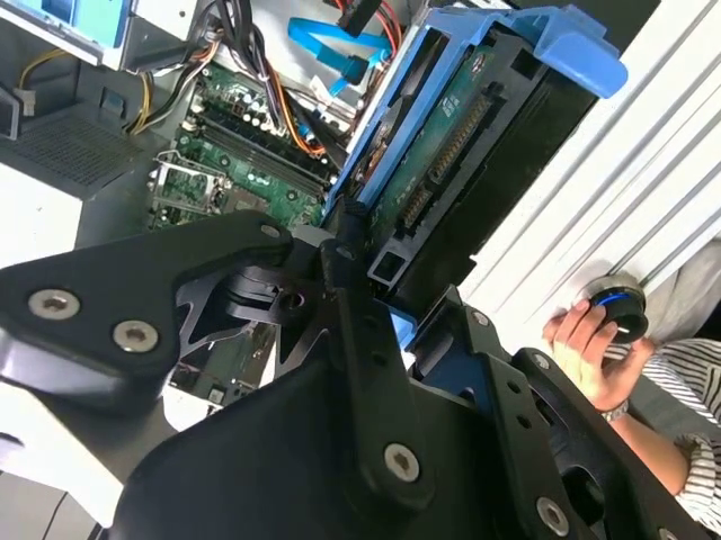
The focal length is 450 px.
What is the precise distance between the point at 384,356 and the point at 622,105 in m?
0.43

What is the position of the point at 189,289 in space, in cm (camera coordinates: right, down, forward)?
(-3.4, 0.5, 9.0)

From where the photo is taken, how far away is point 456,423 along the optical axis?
87 millimetres

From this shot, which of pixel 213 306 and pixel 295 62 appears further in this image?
pixel 295 62

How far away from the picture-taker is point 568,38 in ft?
0.32

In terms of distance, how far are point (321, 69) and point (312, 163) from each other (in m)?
0.09

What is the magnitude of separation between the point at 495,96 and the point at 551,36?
17mm

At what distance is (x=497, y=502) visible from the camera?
0.07 metres

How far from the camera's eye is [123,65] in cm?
27.5

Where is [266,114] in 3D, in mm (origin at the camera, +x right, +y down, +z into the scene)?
(-86, -143, 416)

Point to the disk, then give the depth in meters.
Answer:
[462, 123], 0.116 meters

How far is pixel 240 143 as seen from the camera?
0.42 metres

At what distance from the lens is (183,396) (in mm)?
407

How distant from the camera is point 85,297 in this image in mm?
70

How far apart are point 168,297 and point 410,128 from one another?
0.325 feet

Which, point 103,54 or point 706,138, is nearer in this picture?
point 103,54

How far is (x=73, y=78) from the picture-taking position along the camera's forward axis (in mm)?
423

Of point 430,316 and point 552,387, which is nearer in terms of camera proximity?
point 552,387
